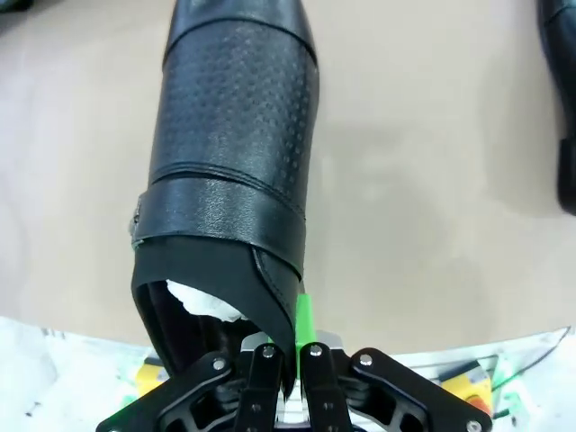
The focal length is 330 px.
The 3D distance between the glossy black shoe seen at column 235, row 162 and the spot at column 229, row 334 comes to 8.1 centimeters.
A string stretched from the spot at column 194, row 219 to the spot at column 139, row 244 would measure 2.7 centimeters.
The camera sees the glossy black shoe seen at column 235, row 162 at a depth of 11.0 centimeters.
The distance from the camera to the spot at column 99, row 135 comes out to 27.1 centimeters.
